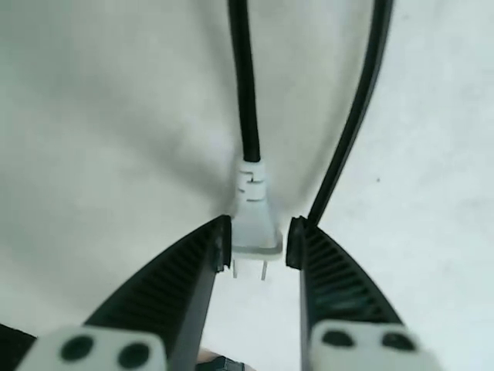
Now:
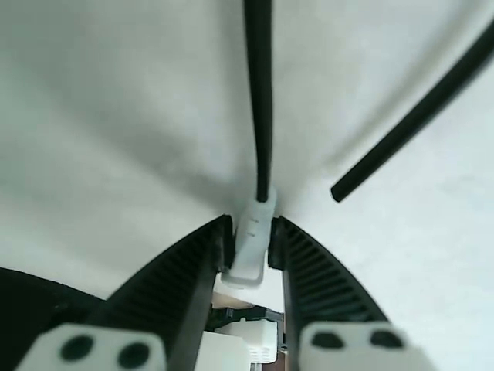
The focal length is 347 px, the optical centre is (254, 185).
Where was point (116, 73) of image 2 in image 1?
[84, 119]
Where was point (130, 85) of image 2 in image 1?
[94, 128]
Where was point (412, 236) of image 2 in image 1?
hidden
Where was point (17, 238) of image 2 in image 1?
out of view
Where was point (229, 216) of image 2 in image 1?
on the gripper
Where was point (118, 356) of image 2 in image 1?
on the gripper
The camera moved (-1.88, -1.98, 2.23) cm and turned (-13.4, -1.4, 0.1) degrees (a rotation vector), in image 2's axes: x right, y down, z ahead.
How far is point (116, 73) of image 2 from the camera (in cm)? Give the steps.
Same point in image 1: (84, 119)
Lens distortion: small
Without the rotation = (84, 119) rotated by (13.4, 1.4, -0.1) degrees = (82, 31)
Parallax in y = 31 - 73 = -42 px
Pixels from centre = 31 - 185 = -154 px
Depth = (focal length * move down - pixels from centre * move ahead) / parallax = (347 * (-1.98) - (-154) * 2.23) / (-42) = (-687.06 - (-343.42)) / (-42) = -343.64 / (-42) = 8.2 cm
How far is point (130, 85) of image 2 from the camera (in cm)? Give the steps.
Same point in image 1: (94, 128)
Lens distortion: small
Without the rotation = (94, 128) rotated by (13.4, 1.4, -0.1) degrees = (93, 41)
Parallax in y = 41 - 85 = -44 px
Pixels from centre = 41 - 185 = -144 px
Depth = (focal length * move down - pixels from centre * move ahead) / parallax = (347 * (-1.98) - (-144) * 2.23) / (-44) = (-687.06 - (-321.12)) / (-44) = -365.94 / (-44) = 8.3 cm
